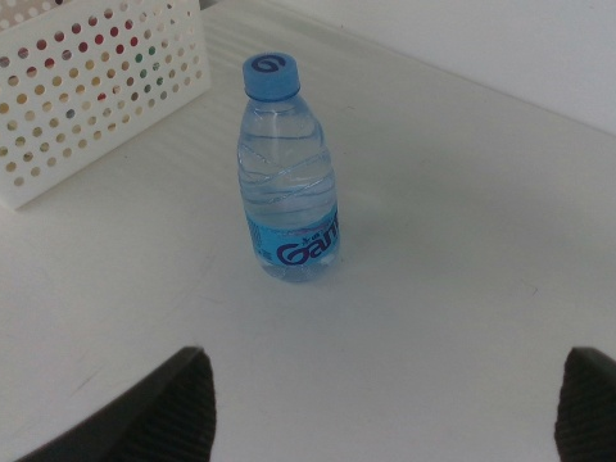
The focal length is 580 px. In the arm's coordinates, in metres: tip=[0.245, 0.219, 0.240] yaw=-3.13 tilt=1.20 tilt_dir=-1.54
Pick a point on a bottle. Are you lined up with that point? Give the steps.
Bottle: at (289, 173)
Spot straight below the gripper: below the picture
Error right in the picture ~ -0.053 m
Error up in the picture ~ 0.220 m
Picture right, in the arm's axes = (cos(yaw), sin(yaw)) = (cos(-3.13), sin(-3.13)) = (-1.000, -0.012)
Picture up, in the arm's axes = (-sin(yaw), cos(yaw)) = (0.012, -1.000)
Move = error right * picture right + error up * picture up = -0.053 * (-1.000, -0.012) + 0.220 * (0.012, -1.000) = (0.056, -0.219) m
New position = tip + move = (0.245, 0.219) + (0.056, -0.219) = (0.301, 0.000) m
Length of the move = sqrt(0.056**2 + (-0.219)**2) = 0.226 m
Lined up (within 0.02 m)? 0.226 >= 0.02, so no
